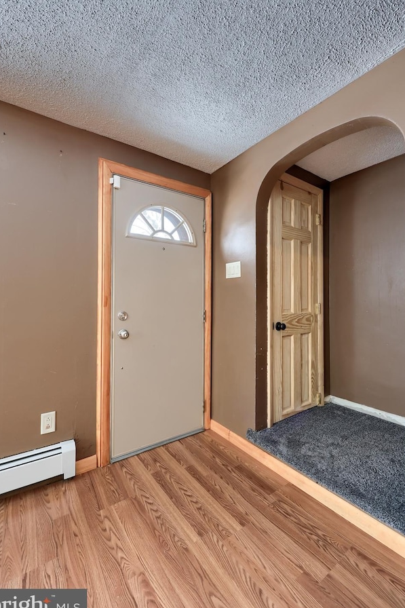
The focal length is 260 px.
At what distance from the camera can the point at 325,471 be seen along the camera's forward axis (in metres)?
1.57

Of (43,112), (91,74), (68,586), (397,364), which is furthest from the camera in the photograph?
(397,364)

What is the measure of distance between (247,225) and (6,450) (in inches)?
85.9

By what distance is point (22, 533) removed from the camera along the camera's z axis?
1.27 metres

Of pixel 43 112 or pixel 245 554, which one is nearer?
pixel 245 554

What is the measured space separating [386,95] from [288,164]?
0.66m

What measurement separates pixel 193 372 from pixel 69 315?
1.12 meters

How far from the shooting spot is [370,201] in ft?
7.63

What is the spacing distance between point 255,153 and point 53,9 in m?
1.39

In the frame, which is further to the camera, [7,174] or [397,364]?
[397,364]

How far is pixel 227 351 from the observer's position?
7.26 feet

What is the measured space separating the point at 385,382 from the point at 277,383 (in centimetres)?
98

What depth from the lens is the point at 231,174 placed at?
2150 mm

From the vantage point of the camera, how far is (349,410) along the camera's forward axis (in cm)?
243

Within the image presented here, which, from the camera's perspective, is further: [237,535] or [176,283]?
[176,283]

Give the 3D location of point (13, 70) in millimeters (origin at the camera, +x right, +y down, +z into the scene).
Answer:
(-963, -1195, 1255)

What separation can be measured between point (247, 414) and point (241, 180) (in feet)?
6.10

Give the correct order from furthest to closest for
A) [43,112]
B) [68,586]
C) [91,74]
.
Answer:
[43,112] > [91,74] > [68,586]

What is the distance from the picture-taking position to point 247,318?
2.03 metres

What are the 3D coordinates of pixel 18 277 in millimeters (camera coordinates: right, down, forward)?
(-1120, -165, 1530)

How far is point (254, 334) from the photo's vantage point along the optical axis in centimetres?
198

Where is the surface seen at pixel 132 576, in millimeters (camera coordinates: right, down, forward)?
(-292, 1133, 1089)

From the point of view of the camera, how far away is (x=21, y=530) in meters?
1.28
